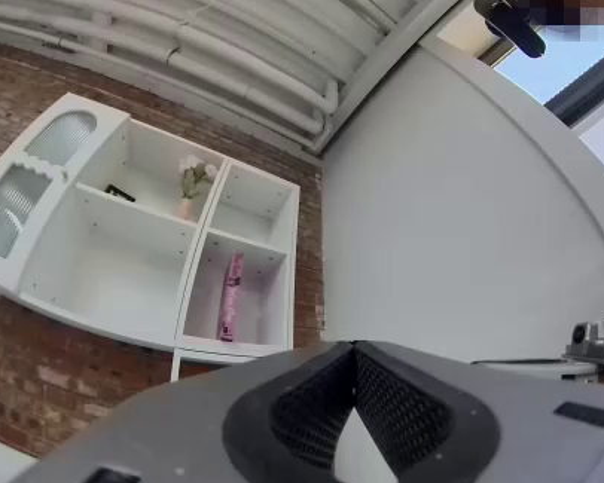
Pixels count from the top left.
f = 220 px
Operator: Depth reading at the spot at pixel (371, 147)?
Robot: Approx. 113 cm
Operator: Depth estimate for the thin pink book at (232, 296), please.
Robot: Approx. 61 cm
Operator: hey which is further back, the spot at pixel (432, 48) or the spot at pixel (433, 280)
Robot: The spot at pixel (432, 48)
Operator: How much distance separates the camera from the spot at pixel (377, 143)?
Robot: Approx. 110 cm
Operator: Find the depth of the spot at pixel (264, 97).
Robot: Approx. 119 cm
Operator: Does the spot at pixel (453, 376) appear deeper in the image than the spot at pixel (146, 244)? (Y/N)
Robot: N
Operator: what's the real distance the spot at pixel (432, 48) to the thin pink book at (232, 296)
Robot: Approx. 148 cm
